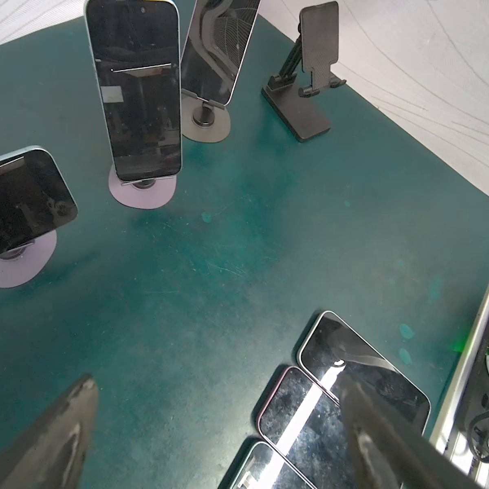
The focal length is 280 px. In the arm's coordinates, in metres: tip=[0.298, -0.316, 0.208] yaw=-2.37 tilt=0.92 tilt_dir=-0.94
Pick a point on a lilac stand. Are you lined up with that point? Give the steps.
Lilac stand: pixel (17, 267)
Spot straight below the gripper: (177, 381)
Error right in the picture ≈ -0.171 m
Error up in the picture ≈ 0.101 m
Picture right, in the arm's axes = (cos(yaw), sin(yaw)) = (cos(-2.37), sin(-2.37)) = (-0.717, -0.697)
Picture up, in the arm's axes = (-sin(yaw), cos(yaw)) = (0.697, -0.717)
Move = error right × picture right + error up × picture up = -0.171 × (-0.717, -0.697) + 0.101 × (0.697, -0.717) = (0.193, 0.047) m
New position = tip + move = (0.298, -0.316) + (0.193, 0.047) = (0.491, -0.269) m
Distance to move = √(0.193² + 0.047²) = 0.199 m
Lined up (within 0.02 m)? 0.199 ≥ 0.02, so no
